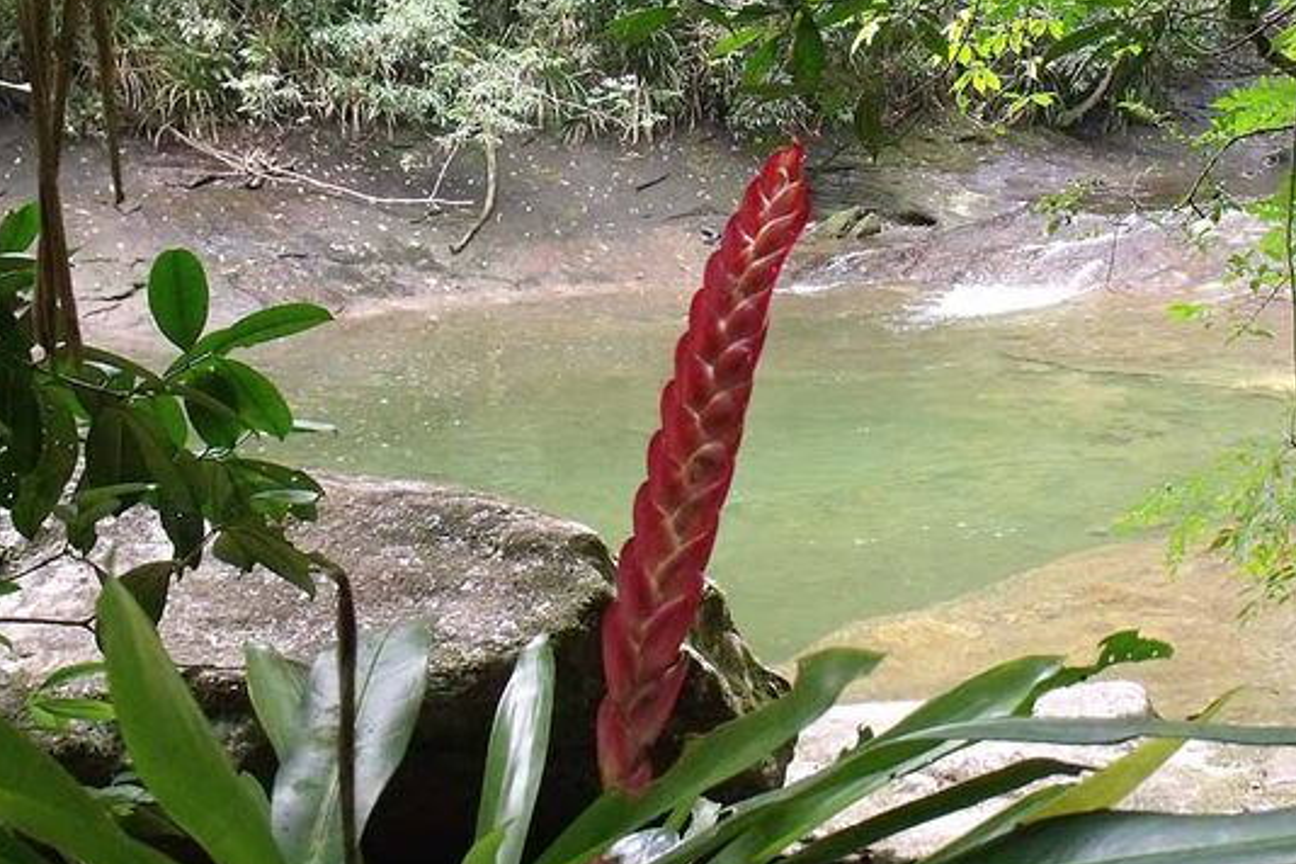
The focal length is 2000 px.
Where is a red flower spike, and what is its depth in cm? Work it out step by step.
Position in the image: (690, 474)
Opposite edges: (607, 785), (782, 149)
Apparent span = √((782 - 607)² + (785 - 149)²) = 660 px
True span ≈ 28.1 cm
Distance from the camera = focal length · true span / apparent span = 2000 · 28.1 / 660 = 85.2 cm
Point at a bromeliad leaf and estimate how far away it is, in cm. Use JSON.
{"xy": [185, 756], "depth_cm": 96.8}
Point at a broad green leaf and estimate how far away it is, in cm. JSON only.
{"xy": [1287, 739], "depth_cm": 96.5}
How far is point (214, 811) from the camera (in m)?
0.987
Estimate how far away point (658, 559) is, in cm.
85.2
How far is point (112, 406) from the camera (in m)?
1.257
